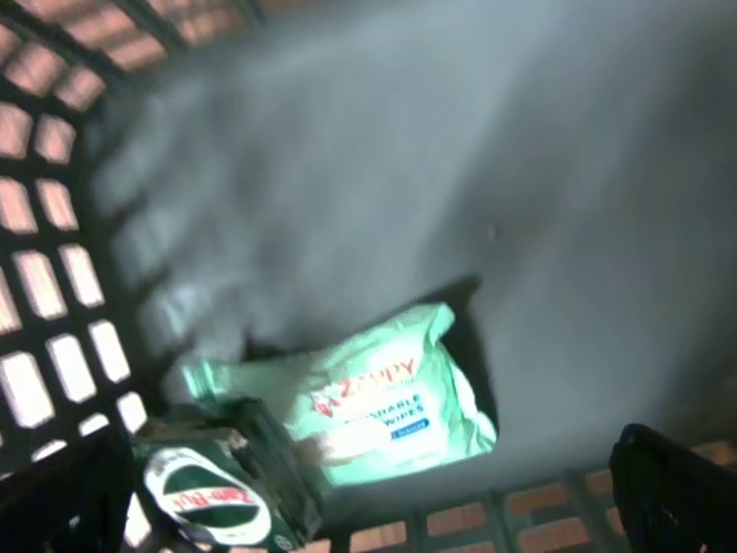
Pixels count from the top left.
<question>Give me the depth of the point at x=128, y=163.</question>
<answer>approx. 23.2 centimetres</answer>
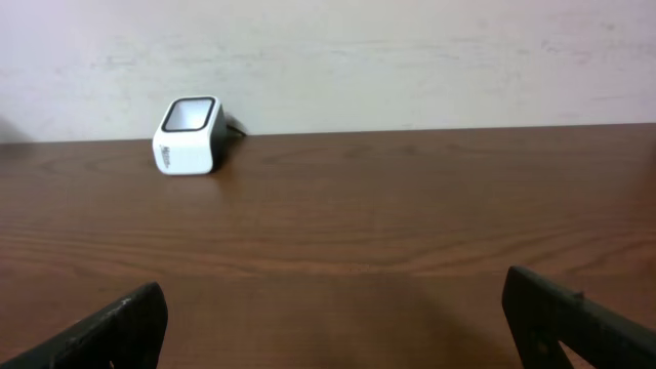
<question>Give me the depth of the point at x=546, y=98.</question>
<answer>approx. 55.7 centimetres</answer>
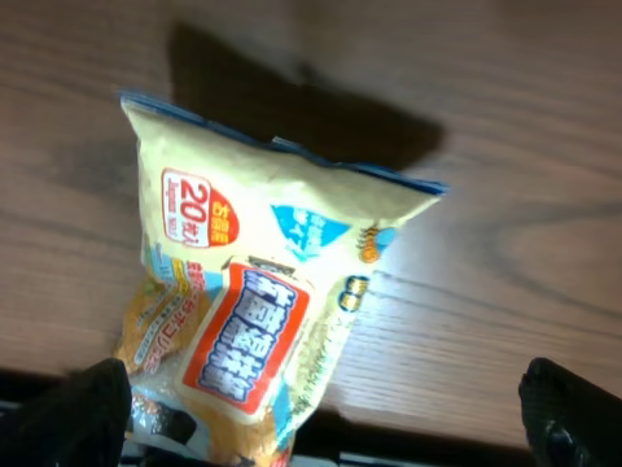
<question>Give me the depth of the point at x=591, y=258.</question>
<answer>approx. 21.7 centimetres</answer>
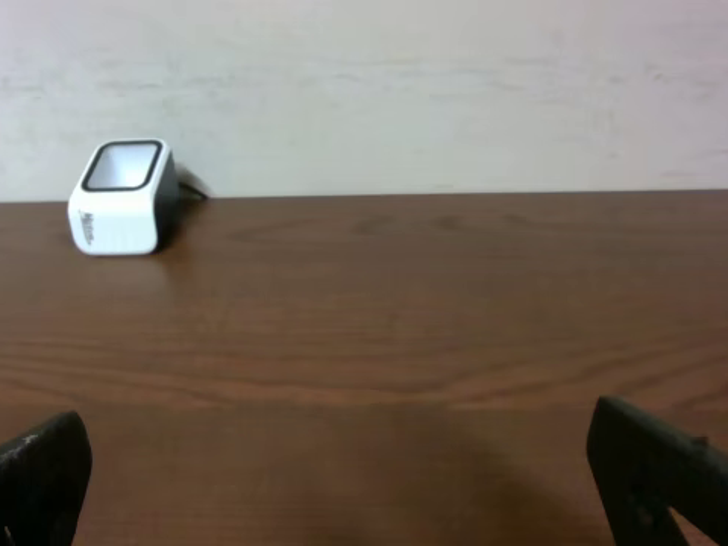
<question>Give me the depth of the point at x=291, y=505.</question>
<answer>approx. 25.7 centimetres</answer>
